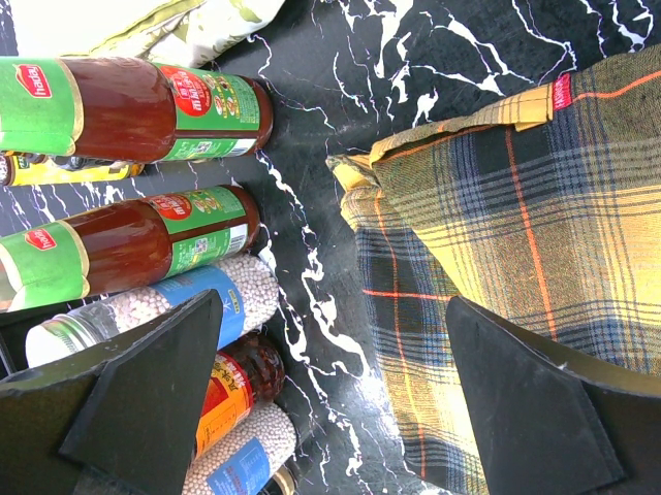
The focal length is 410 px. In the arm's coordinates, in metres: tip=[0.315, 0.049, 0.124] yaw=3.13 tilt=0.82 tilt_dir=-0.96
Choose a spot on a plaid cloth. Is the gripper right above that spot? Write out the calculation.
Plaid cloth: at (531, 195)
Spot straight below the gripper: (414, 255)
Offset right in the picture ≈ 0.057 m
Offset up in the picture ≈ 0.037 m
Picture right, in the arm's axes = (cos(yaw), sin(yaw)) = (cos(3.13), sin(3.13)) = (-1.000, 0.012)
Picture up, in the arm's axes = (-sin(yaw), cos(yaw)) = (-0.012, -1.000)
Move = offset right × picture right + offset up × picture up = 0.057 × (-1.000, 0.012) + 0.037 × (-0.012, -1.000) = (-0.057, -0.036) m
Goal = tip + move = (0.315, 0.049) + (-0.057, -0.036) = (0.258, 0.013) m
Length of the move = √((-0.057)² + (-0.036)²) = 0.067 m
Lined up (within 0.02 m)? 0.067 ≥ 0.02, so no
